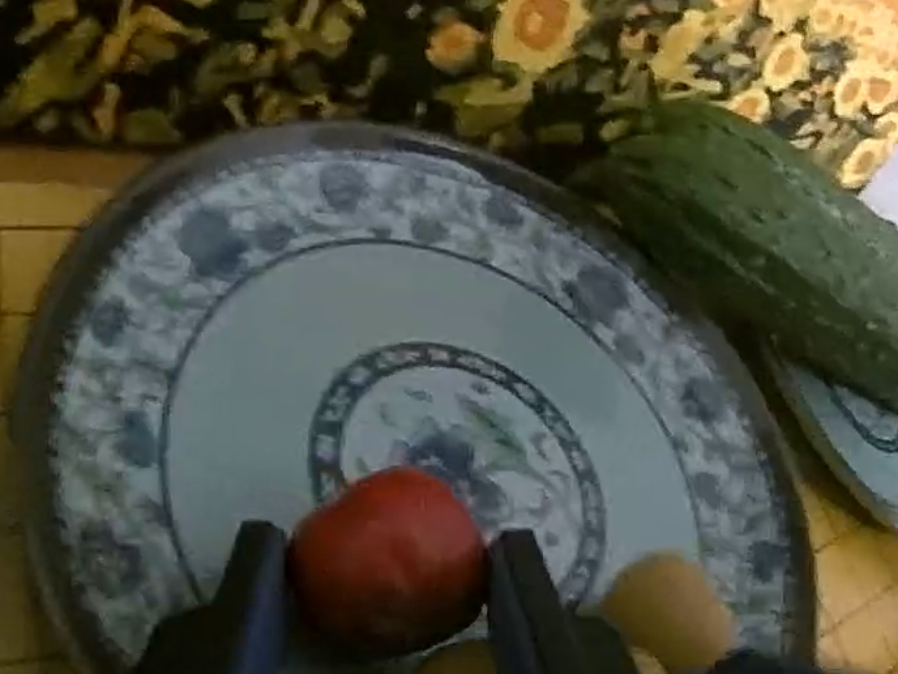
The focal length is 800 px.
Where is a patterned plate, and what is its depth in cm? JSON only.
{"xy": [307, 311], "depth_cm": 16.8}
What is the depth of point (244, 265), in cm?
16.6
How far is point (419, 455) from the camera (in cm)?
15.9
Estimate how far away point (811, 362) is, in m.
0.217
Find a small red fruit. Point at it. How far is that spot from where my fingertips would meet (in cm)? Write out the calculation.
Where the fingertips would meet: at (376, 552), depth ≈ 13.1 cm
Small red fruit: at (387, 571), depth ≈ 11.0 cm
Ahead = object depth - fingertip depth = 11.0 - 13.1 = -2.1 cm
Right of the fingertips ≈ 0.2 cm
Down from the fingertips ≈ -0.3 cm
Total distance = √(ahead² + right² + down²) = √((-2.1)² + 0.2² + (-0.3)²) = 2.1 cm
